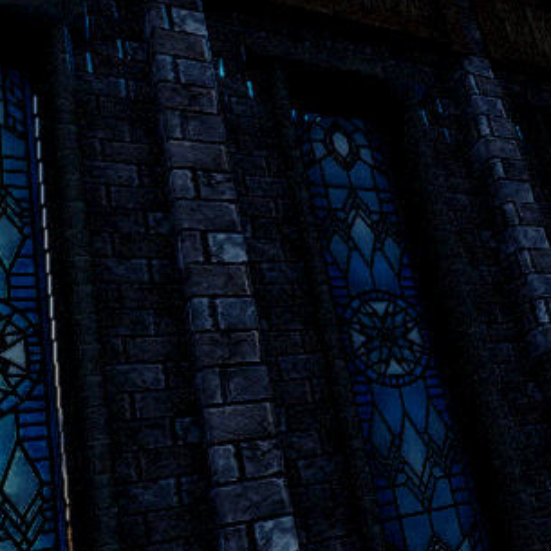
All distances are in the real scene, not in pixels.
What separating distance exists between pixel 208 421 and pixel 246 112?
2.71 m

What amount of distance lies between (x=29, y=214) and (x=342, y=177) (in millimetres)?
2589

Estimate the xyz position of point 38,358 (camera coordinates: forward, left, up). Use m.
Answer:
(3.88, 1.49, -0.56)

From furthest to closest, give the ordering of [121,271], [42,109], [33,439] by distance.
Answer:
[42,109], [121,271], [33,439]

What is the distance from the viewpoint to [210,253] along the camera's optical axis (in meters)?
4.04

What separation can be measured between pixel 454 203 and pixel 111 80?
3039mm

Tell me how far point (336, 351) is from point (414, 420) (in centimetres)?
98

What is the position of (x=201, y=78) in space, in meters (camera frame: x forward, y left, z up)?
(4.72, 0.51, 1.42)

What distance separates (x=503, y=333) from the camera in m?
4.92

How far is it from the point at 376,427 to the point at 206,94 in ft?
9.23

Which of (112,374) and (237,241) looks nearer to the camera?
(112,374)

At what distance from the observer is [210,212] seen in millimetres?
4196

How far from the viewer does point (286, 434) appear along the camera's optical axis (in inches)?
152

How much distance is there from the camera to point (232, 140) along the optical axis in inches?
193

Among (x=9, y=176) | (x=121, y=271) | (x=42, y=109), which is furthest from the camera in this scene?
(x=42, y=109)

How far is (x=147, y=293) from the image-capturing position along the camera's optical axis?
160 inches

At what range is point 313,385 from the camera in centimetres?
411

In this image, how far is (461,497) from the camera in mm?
4303

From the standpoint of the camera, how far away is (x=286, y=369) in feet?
13.5

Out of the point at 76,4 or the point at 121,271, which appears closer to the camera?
the point at 121,271

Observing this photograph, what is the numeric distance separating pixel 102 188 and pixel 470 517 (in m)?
3.69

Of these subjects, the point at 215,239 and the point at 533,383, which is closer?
the point at 215,239

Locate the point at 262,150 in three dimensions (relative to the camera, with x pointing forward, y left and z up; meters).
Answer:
(4.97, 0.07, 0.97)
